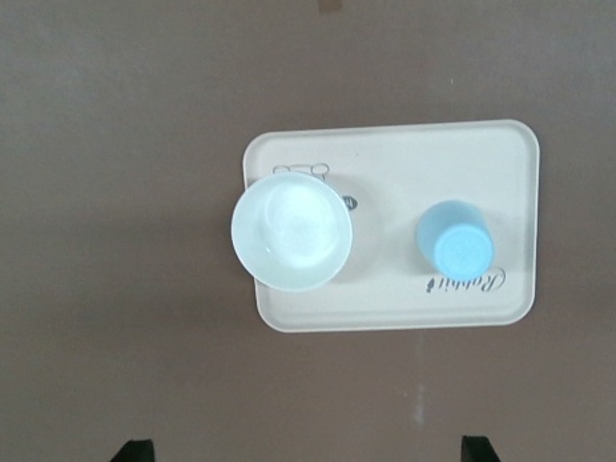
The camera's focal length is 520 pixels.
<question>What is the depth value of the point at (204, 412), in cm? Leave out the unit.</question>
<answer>62.4</answer>
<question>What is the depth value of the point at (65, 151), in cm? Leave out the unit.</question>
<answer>57.7</answer>
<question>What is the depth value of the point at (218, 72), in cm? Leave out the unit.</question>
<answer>54.2</answer>
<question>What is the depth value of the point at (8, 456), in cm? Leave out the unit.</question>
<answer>66.6</answer>
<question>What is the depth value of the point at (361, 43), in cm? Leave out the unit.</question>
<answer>51.9</answer>
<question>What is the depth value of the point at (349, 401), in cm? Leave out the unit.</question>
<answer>60.1</answer>
